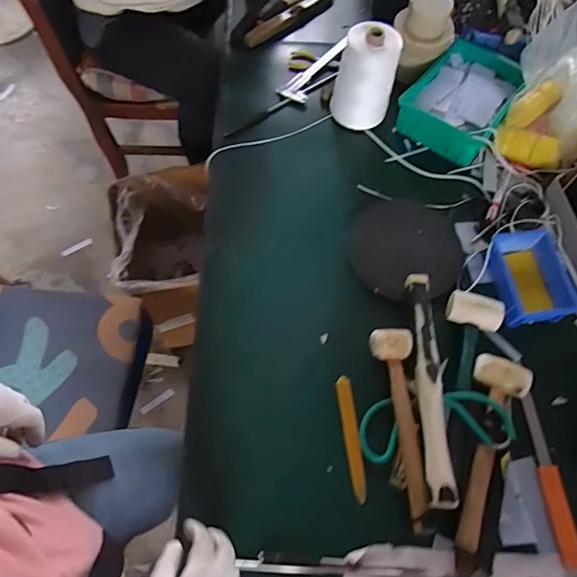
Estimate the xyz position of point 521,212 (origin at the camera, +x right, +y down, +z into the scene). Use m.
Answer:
(0.408, -0.133, 0.750)

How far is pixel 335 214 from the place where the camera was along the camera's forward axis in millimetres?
753

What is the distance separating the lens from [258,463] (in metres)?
0.583

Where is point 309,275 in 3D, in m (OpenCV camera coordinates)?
(0.035, -0.022, 0.700)

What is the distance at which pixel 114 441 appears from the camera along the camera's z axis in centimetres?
64.5

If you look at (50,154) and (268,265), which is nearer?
(268,265)

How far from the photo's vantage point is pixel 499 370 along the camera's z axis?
0.618 m

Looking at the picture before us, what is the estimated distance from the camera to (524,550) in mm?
553

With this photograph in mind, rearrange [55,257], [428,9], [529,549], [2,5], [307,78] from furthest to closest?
[2,5] → [55,257] → [307,78] → [428,9] → [529,549]

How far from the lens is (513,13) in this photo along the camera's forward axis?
80.7 centimetres

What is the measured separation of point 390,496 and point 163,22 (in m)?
1.149

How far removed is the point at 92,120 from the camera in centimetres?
135.2

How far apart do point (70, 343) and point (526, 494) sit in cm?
88.2

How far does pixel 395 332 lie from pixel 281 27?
739 millimetres

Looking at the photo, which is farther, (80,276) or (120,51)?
(80,276)

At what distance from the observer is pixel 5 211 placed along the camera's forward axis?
5.270 ft

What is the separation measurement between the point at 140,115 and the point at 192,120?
155 millimetres

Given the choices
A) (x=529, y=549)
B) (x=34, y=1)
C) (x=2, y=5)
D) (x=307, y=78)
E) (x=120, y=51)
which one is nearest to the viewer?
(x=529, y=549)

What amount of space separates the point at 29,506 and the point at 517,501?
58.9 centimetres

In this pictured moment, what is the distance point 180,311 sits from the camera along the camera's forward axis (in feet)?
3.941

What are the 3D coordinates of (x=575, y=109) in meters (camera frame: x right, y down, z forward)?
(0.497, -0.311, 0.744)

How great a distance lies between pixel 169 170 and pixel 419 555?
1.045 meters

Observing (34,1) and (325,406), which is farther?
(34,1)
